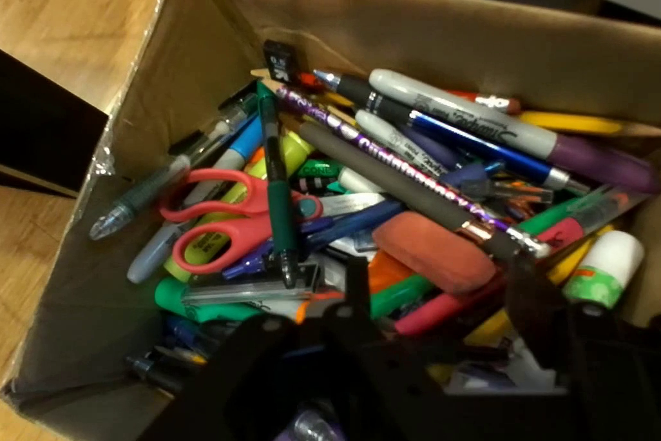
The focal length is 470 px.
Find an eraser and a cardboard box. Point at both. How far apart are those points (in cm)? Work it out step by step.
Eraser: at (433, 251), depth ~ 19.5 cm
Cardboard box: at (72, 303), depth ~ 20.7 cm
Difference across the image ~ 15.8 cm
Depth difference = 20.7 - 19.5 = 1.2 cm
Straight-line distance = sqrt(difference across the image**2 + depth difference**2) = sqrt(15.8**2 + 1.2**2) = 15.8 cm
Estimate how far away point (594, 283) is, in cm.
19.8
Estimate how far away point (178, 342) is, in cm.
25.1
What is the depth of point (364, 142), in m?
0.220
